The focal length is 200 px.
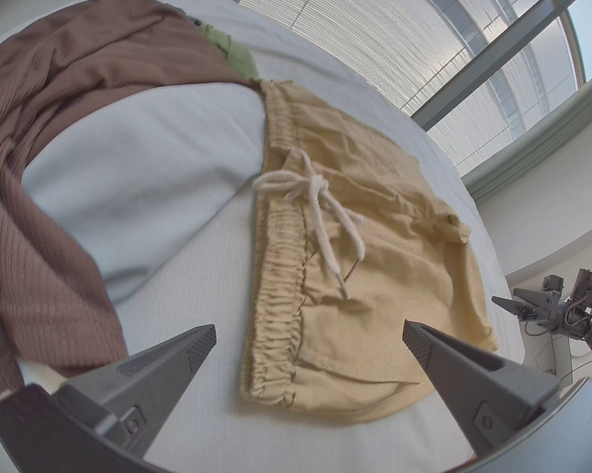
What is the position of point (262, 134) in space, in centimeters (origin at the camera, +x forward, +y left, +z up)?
(17.1, 3.2, 9.4)

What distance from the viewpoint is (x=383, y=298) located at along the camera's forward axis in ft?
0.583

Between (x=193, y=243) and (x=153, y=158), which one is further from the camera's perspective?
(x=193, y=243)

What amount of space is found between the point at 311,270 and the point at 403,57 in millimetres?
1382

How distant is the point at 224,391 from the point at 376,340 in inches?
4.79

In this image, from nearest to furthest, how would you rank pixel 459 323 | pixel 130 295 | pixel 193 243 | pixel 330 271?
pixel 130 295 < pixel 193 243 < pixel 330 271 < pixel 459 323

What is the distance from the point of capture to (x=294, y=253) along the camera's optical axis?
0.455 ft

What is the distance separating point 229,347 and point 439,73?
5.265 ft

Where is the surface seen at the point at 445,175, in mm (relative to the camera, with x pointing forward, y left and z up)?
(689, -626, 253)

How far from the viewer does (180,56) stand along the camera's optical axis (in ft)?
0.422

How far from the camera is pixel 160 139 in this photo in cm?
9.6

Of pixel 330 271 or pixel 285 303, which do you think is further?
pixel 330 271

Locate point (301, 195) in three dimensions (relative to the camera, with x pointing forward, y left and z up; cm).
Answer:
(16.4, -0.5, 3.4)

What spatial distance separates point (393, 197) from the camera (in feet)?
0.739

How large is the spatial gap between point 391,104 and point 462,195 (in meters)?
0.569

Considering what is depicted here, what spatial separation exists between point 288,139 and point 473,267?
1.208 ft

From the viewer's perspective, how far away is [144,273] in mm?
93

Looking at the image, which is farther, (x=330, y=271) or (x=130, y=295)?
(x=330, y=271)

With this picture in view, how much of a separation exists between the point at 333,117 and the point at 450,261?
1.004 feet

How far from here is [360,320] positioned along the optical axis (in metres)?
0.150

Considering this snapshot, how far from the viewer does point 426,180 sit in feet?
1.502

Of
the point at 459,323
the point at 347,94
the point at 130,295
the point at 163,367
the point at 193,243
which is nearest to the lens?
the point at 163,367

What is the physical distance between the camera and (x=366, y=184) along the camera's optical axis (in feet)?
0.671
